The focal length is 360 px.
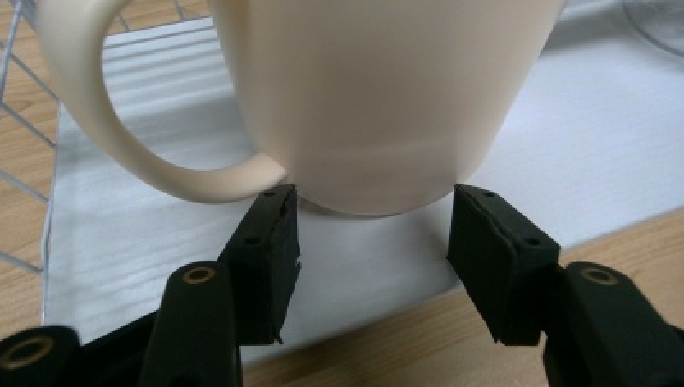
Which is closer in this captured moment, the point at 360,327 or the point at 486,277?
the point at 486,277

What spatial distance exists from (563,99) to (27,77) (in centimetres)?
24.1

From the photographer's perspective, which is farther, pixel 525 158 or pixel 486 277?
pixel 525 158

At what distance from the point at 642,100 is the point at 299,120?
0.467ft

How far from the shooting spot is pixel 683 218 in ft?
0.444

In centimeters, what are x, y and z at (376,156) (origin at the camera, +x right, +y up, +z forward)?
(0.9, 1.0, 9.7)

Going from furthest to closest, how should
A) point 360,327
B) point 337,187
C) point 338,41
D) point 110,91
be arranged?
point 110,91 → point 360,327 → point 337,187 → point 338,41

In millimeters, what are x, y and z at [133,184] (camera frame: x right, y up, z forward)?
(-72, 3, 123)

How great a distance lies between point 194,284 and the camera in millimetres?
62

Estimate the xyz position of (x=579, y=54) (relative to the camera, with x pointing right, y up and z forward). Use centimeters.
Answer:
(10.4, 6.1, 15.5)

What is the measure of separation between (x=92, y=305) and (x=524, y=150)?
15.0cm

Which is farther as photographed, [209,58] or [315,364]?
[209,58]

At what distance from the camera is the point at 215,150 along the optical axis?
0.130 m

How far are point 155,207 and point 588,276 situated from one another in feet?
0.395

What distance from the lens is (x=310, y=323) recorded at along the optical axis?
10.2cm

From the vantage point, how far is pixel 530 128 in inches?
5.33

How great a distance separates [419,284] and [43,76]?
194 millimetres

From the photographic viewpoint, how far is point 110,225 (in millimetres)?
115

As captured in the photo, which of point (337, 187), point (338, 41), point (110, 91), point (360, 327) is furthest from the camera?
point (110, 91)

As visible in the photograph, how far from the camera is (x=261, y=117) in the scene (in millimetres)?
91

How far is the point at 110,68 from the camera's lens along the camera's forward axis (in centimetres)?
15.1

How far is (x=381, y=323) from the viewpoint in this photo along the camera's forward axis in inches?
4.53

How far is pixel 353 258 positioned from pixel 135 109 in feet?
0.344
